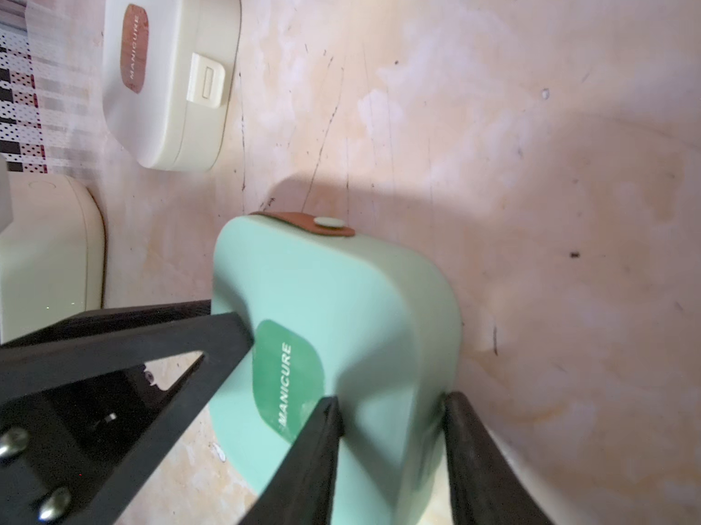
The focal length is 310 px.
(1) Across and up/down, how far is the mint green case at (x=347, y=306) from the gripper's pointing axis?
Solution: 0.013 m left, 0.030 m up
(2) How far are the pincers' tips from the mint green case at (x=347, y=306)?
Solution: ~0.036 m
